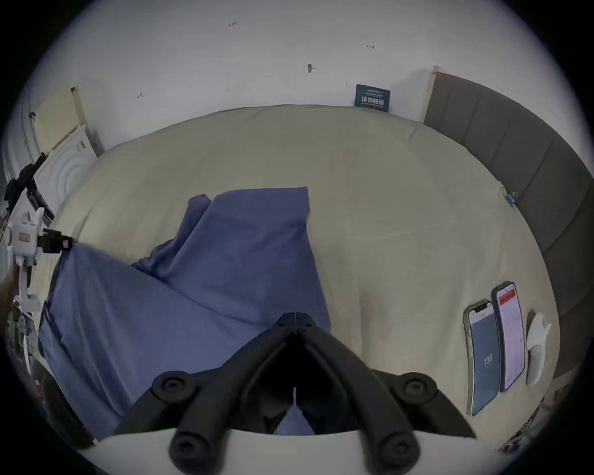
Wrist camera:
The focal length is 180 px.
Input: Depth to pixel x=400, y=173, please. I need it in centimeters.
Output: 26.8
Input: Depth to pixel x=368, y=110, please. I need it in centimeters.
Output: 58.4
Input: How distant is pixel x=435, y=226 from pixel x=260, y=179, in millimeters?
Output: 267
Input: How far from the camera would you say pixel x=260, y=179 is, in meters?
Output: 0.256
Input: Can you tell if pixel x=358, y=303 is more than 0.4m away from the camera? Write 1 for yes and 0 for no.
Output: 0
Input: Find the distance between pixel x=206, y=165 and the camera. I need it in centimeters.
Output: 29.5
